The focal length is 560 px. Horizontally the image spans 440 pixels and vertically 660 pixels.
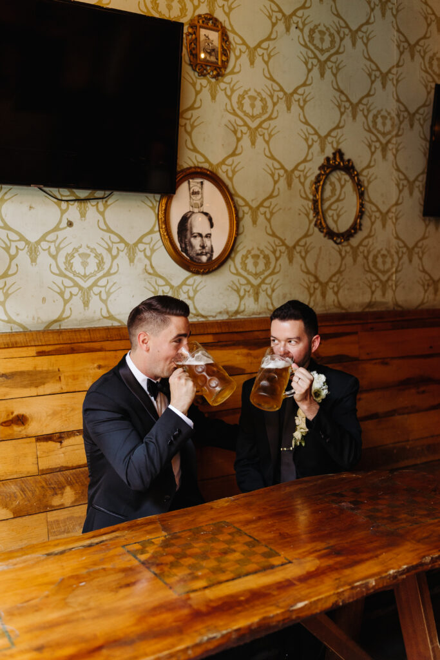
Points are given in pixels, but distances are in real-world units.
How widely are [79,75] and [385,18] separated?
2126 millimetres

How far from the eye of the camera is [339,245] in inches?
133

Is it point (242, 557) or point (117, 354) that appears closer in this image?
point (242, 557)

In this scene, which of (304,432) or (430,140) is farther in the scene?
(430,140)

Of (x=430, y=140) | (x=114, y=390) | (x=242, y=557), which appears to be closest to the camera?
(x=242, y=557)

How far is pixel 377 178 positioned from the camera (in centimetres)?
351

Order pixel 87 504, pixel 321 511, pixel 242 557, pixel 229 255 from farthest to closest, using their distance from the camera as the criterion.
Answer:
pixel 229 255
pixel 87 504
pixel 321 511
pixel 242 557

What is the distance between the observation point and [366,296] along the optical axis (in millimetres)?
3516

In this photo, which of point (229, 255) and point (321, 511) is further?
point (229, 255)

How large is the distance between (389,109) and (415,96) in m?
0.25

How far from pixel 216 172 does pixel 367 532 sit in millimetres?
1990

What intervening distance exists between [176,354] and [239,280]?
103 cm

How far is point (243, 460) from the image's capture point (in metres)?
2.50

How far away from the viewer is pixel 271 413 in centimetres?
245

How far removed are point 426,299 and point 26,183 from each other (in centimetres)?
266

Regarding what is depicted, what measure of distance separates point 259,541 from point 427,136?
3.12 meters

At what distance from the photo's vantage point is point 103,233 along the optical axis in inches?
104

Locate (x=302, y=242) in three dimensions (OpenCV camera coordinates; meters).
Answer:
(0.48, -0.51, 3.24)

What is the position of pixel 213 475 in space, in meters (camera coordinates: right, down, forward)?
(-0.03, 0.75, 2.87)

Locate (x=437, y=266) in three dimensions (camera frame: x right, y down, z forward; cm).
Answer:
(149, -43, 380)

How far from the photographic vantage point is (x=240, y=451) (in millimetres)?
2512

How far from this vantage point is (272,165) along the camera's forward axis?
10.2 feet

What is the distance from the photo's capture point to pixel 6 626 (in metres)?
1.13
